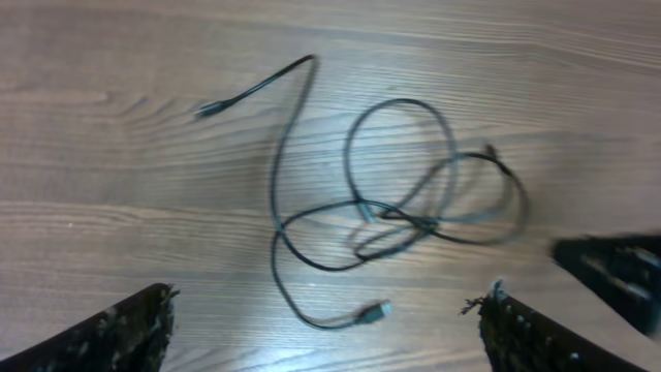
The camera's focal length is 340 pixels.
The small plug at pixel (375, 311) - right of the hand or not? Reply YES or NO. YES
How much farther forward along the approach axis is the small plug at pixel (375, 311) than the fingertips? 22.4 cm
